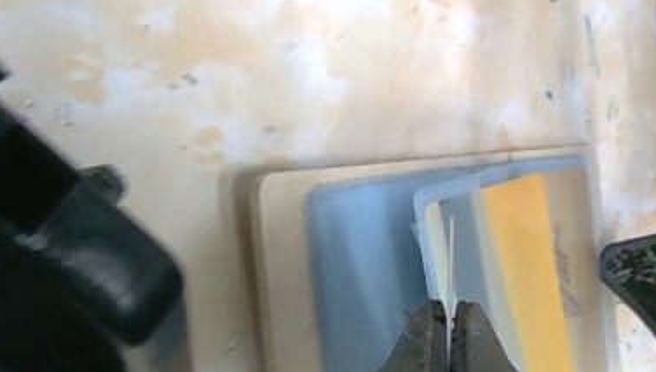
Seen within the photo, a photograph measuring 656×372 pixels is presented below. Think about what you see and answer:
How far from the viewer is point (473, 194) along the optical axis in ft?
0.738

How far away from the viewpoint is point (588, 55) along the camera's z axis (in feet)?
0.922

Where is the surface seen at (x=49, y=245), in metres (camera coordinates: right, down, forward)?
(-0.023, 0.005, 0.068)

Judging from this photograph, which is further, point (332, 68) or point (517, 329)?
point (517, 329)

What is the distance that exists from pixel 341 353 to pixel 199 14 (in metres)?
0.086

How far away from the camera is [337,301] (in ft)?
0.623

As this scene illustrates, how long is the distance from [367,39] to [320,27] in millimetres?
16

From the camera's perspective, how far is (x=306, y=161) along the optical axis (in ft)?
0.616

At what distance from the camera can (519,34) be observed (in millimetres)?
251

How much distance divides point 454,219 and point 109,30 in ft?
0.353

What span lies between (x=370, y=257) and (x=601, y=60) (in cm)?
14.7

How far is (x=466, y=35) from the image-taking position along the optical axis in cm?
23.2

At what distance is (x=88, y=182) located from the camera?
7.0cm

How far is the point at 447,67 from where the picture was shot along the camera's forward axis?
0.225 m

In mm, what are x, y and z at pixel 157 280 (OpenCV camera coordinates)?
(-16, 9, 75)

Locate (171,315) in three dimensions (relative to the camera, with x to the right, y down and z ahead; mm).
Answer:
(-15, 13, 78)

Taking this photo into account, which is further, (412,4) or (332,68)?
(412,4)

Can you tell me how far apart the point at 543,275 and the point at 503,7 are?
0.090 meters

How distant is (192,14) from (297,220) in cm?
5.2

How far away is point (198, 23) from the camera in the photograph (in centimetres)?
17.1
